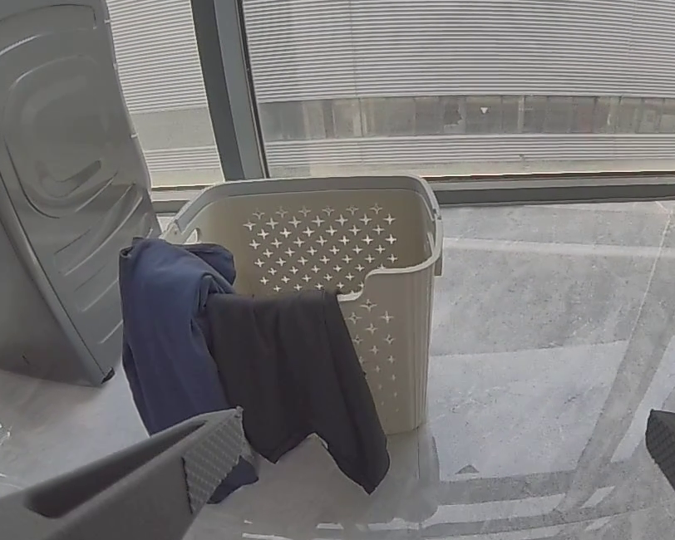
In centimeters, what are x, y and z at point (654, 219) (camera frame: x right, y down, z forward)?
(93.5, -12.4, 105.8)

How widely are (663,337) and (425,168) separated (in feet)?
2.78

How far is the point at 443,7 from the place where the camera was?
3.274ft

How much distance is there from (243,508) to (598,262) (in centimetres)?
93.6

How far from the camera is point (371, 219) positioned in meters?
0.72

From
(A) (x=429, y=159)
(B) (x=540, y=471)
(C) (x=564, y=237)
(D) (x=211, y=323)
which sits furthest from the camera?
(A) (x=429, y=159)

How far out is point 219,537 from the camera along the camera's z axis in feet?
1.98

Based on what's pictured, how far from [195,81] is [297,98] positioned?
0.31m

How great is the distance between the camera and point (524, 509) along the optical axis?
55.8 cm

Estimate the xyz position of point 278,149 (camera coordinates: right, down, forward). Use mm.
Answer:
(-191, -373, 1334)

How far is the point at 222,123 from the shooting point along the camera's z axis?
1.13 metres

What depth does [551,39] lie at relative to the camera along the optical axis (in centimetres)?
99.8

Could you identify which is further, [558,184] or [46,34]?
[558,184]

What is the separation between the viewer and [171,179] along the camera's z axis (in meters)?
1.45

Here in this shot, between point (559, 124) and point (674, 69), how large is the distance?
0.43 meters

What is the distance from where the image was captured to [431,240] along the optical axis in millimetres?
582

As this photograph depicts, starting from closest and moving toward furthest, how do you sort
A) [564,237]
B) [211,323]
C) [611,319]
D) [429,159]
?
[211,323] < [611,319] < [564,237] < [429,159]

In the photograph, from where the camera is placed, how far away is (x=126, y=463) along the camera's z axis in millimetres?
79

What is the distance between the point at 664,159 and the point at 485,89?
701mm

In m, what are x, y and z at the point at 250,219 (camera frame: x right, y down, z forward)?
(-0.150, -0.084, 0.747)

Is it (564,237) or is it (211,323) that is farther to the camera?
(564,237)

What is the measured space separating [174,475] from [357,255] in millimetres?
685

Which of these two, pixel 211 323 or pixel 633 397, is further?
pixel 633 397
